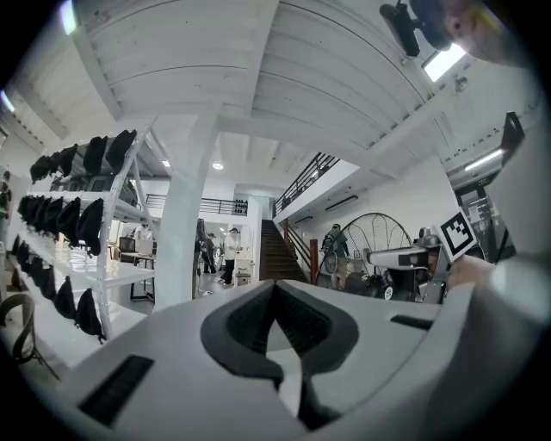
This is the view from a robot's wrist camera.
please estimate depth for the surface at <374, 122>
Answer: 1.3 meters from the camera.
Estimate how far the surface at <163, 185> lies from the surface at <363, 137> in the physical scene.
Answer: 8.6 meters
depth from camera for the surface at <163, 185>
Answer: The depth is 5.8 meters.
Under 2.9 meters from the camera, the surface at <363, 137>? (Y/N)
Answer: Y
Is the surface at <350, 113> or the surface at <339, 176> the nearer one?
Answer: Should be the surface at <350, 113>.
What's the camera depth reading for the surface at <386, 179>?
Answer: Roughly 2.5 meters.
